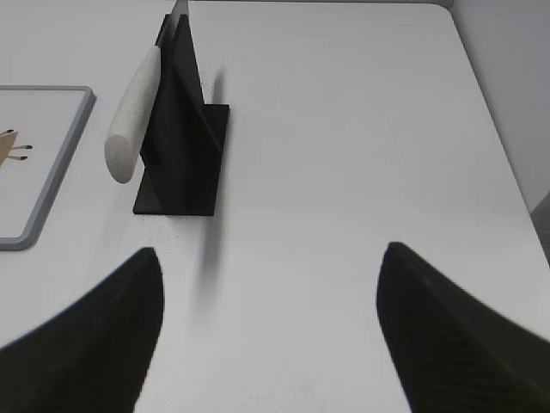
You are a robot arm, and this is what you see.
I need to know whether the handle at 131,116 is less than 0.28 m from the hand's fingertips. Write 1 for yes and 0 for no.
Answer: 1
